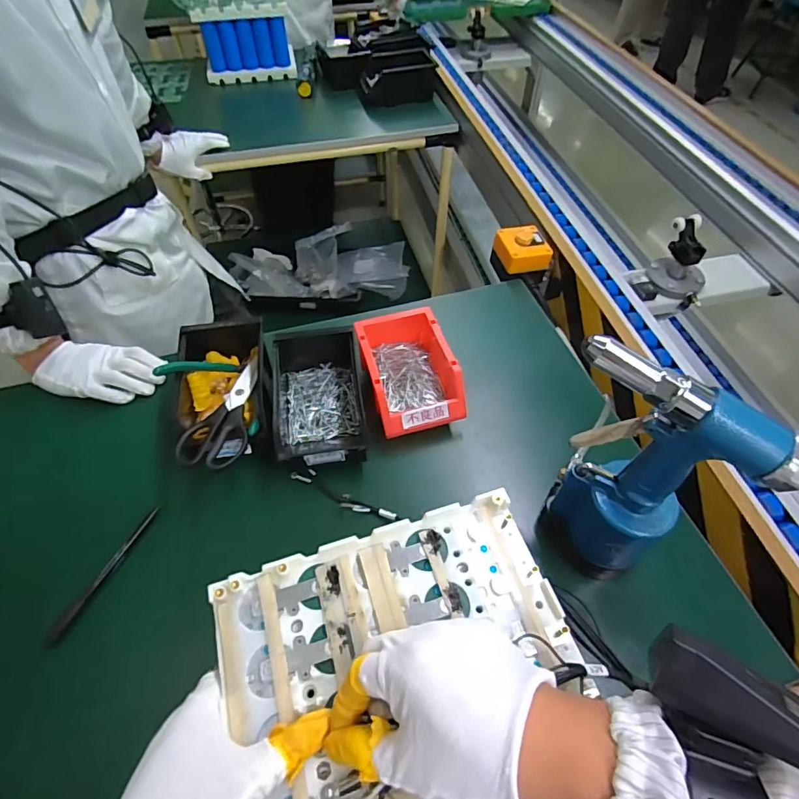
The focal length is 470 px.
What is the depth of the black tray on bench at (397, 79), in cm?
129.6
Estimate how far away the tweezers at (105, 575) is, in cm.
49.5
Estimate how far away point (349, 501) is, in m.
0.541
